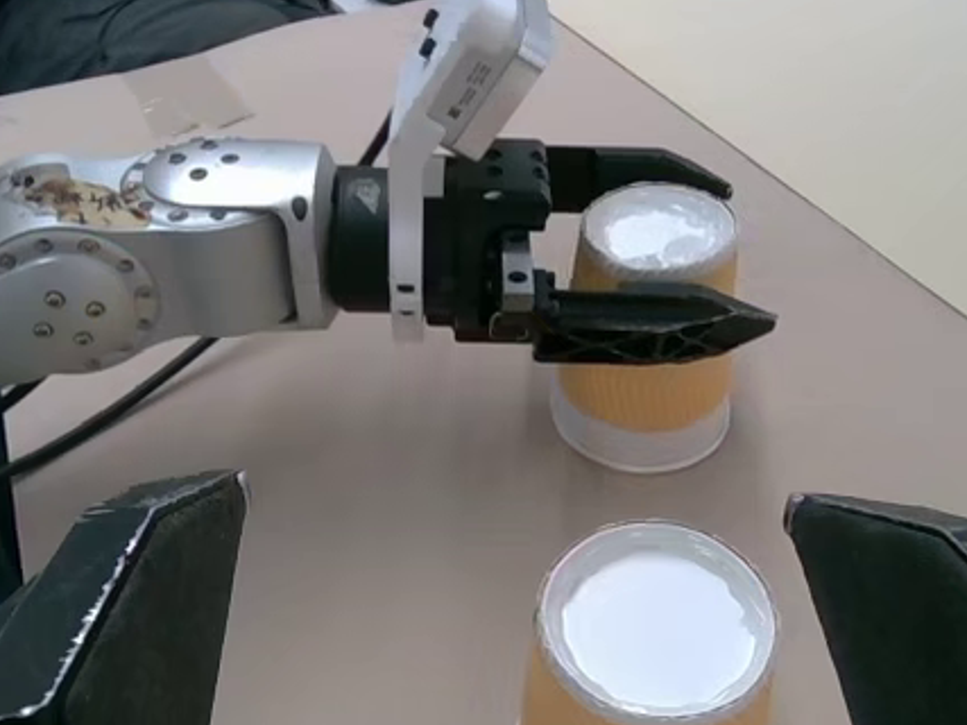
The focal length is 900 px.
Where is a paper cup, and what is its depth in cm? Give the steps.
Pixel: (648, 680)
Edges: (529, 678), (766, 720)
Apparent span = √((766 - 529)² + (720 - 678)²) = 241 px
Physical span ≈ 5.4 cm
Depth = focal length × physical span / apparent span = 900 × 5.4 / 241 = 20.2 cm
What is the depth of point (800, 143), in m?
0.49
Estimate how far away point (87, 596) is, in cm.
6.7
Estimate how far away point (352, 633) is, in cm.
29.9
